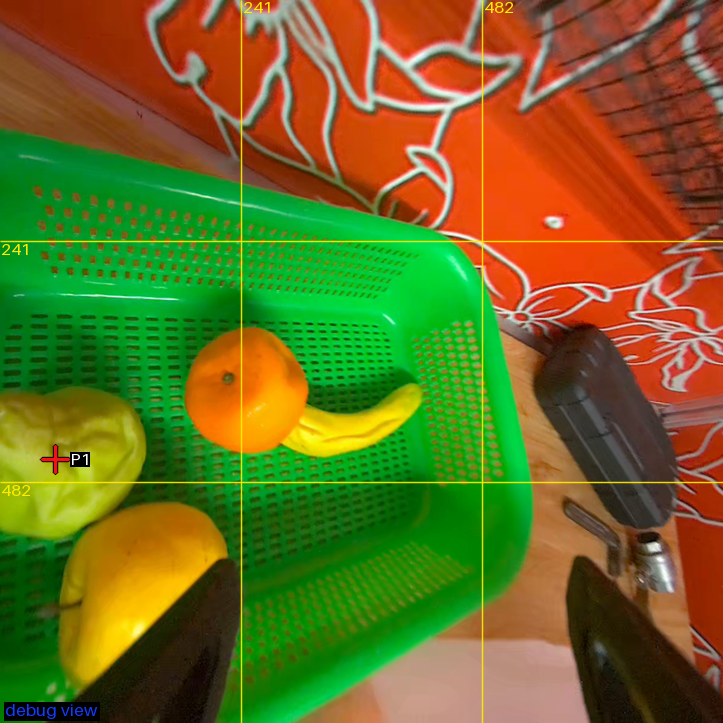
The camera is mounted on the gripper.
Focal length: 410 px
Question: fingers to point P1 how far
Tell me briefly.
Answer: The gap from the gripper tips to point P1 is around 17.2 centimetres.

